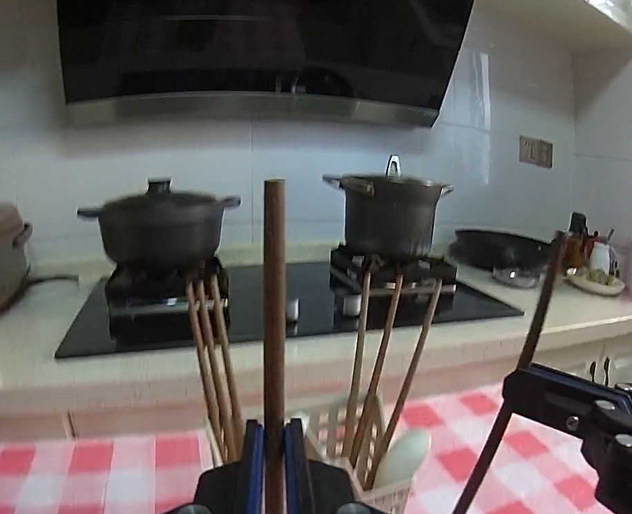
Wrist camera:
the spot at column 70, row 24 camera range = 0.659 meters.
foreground pick, the spot at column 26, row 405 vs the spot at column 82, row 510 = The spot at column 82, row 510.
the spot at column 459, row 194 depth estimate = 1.265 meters.
the spot at column 522, row 255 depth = 1.059 meters.
range the spot at column 26, row 405 to the spot at column 546, row 192 = 1.596 meters.
nearer to lens (the spot at column 62, row 194 / the spot at column 546, row 192) = The spot at column 62, row 194.
